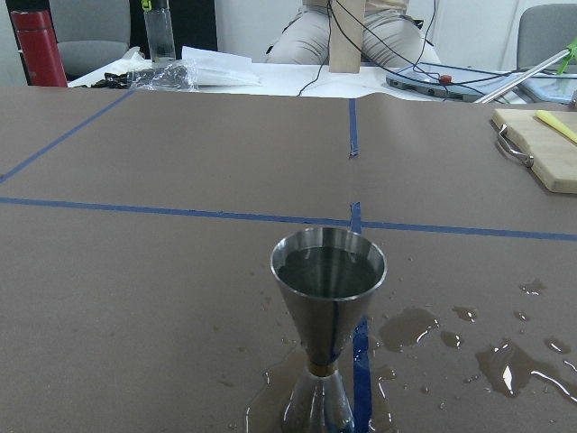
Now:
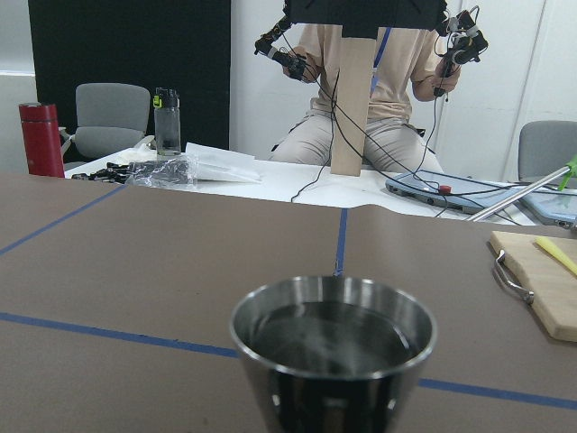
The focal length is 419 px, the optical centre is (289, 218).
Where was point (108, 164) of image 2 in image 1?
[106, 74]
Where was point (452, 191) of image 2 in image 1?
[452, 80]
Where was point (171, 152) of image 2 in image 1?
[166, 58]
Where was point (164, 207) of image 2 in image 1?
[178, 108]
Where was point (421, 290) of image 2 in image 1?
[431, 162]
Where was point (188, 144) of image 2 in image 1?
[184, 48]
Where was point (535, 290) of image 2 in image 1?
[535, 154]
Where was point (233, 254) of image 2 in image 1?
[255, 144]
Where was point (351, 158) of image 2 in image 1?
[350, 54]
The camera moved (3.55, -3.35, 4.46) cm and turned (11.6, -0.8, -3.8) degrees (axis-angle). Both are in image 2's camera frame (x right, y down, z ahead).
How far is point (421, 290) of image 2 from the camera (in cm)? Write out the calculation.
Same point in image 1: (431, 162)
Lens distortion: small
Without the rotation = (431, 162) rotated by (-11.6, 0.8, 3.8) degrees = (438, 257)
Disparity in y = 257 - 290 = -33 px
Pixels from centre = 257 - 218 = 39 px
Depth = (focal length × move down - pixels from centre × move ahead) / disparity = (419 × (-3.35) - 39 × 4.46) / (-33) = (-1403.65 - 173.94) / (-33) = -1577.59 / (-33) = 47.8 cm
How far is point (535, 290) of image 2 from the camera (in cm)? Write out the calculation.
Same point in image 1: (535, 154)
Lens distortion: small
Without the rotation = (535, 154) rotated by (-11.6, 0.8, 3.8) degrees = (542, 256)
Disparity in y = 256 - 290 = -34 px
Pixels from centre = 256 - 218 = 38 px
Depth = (focal length × move down - pixels from centre × move ahead) / disparity = (419 × (-3.35) - 38 × 4.46) / (-34) = (-1403.65 - 169.48) / (-34) = -1573.13 / (-34) = 46.3 cm
